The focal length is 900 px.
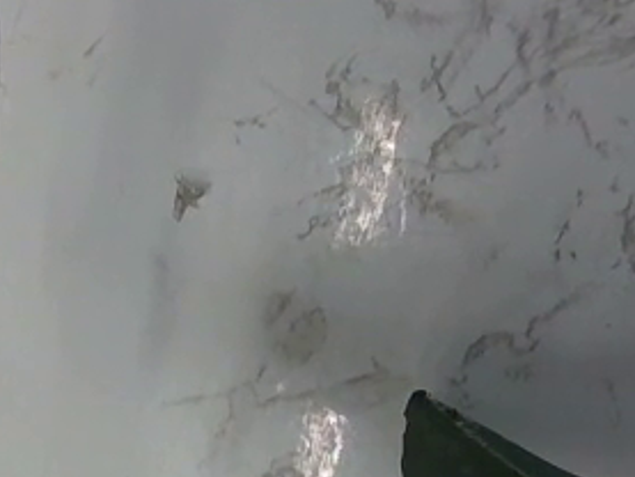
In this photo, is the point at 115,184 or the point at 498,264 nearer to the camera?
the point at 498,264

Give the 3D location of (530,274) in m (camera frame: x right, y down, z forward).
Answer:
(0.032, 0.006, 0.147)

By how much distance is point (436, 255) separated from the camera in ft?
0.500

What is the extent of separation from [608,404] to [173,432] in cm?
8.2

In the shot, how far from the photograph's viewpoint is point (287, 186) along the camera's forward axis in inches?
6.36

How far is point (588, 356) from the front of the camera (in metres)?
0.145

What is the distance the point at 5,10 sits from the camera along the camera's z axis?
182 mm

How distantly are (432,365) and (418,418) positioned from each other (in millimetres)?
10

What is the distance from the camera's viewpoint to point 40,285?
0.189 metres

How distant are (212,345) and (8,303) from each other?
2.10 inches

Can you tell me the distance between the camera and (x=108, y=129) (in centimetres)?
17.5

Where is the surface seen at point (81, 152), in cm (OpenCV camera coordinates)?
(-4.8, -1.8, 17.9)

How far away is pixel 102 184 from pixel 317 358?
0.184ft

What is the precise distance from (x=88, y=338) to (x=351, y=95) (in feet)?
0.250

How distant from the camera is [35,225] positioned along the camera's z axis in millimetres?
187

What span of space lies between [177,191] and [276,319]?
3.1 centimetres

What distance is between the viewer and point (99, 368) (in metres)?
0.185

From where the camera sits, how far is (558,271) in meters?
0.145

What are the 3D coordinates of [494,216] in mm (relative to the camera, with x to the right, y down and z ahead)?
(27, -3, 148)

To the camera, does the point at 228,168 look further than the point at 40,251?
No
